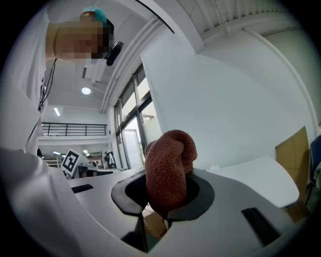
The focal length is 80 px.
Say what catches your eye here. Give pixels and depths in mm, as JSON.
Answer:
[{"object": "cloth", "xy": [168, 169], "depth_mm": 62}]

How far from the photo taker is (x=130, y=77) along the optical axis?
125.28 inches

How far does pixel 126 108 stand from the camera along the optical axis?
131.63 inches

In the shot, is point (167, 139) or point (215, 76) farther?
point (215, 76)

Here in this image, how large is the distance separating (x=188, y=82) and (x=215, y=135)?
824 mm

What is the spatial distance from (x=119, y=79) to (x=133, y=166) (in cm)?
411.8

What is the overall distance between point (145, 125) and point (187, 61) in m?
1.84

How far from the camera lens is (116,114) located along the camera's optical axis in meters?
4.26

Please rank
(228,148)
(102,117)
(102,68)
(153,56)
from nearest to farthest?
(228,148), (153,56), (102,68), (102,117)

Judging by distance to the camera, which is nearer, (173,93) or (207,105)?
(207,105)

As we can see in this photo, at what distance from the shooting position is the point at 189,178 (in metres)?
0.07

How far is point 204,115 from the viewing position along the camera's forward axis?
2.922 ft

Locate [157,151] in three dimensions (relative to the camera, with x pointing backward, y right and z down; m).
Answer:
(-0.071, -0.005, 0.024)

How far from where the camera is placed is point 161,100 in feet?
4.48

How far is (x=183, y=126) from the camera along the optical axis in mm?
1079

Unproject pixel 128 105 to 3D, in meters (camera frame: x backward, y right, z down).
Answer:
(-3.209, -1.538, -0.947)

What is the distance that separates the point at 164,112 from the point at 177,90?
1.416 ft

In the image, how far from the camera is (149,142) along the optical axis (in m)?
2.09
